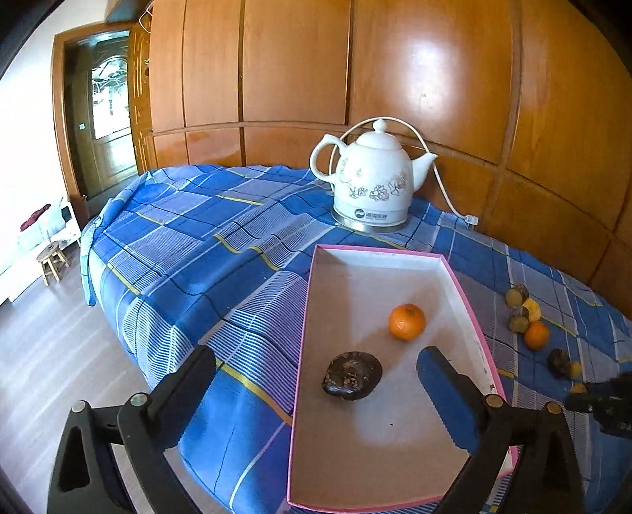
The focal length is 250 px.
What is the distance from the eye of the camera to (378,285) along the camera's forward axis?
1.034ft

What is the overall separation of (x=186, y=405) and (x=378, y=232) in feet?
1.352

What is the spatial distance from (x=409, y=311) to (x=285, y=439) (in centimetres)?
16.6

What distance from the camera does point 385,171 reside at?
0.382 m

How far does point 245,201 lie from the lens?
53.6 centimetres

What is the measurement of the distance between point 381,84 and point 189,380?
0.630 meters

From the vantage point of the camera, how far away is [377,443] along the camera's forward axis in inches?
6.04

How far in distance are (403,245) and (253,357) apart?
0.302 meters

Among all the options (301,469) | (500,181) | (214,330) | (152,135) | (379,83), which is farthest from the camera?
(152,135)

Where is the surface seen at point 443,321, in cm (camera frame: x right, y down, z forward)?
(15.5, 7.6, 26.3)

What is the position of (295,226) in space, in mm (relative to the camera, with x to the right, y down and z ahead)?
(-35, -54, 429)

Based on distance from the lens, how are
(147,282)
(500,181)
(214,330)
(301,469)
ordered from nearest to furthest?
(301,469)
(214,330)
(147,282)
(500,181)

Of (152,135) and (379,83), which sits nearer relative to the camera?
(379,83)

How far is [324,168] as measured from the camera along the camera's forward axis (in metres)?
0.677

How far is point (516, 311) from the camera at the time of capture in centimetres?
24.9

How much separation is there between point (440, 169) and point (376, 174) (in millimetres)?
230

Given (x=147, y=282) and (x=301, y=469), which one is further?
(x=147, y=282)

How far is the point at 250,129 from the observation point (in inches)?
28.44

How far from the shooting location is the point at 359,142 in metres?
0.402

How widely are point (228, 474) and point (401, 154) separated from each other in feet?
1.593

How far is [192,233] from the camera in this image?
43.0 centimetres

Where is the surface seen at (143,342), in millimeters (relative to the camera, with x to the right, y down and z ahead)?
(-216, 102, 239)

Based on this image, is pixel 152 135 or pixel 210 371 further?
pixel 152 135
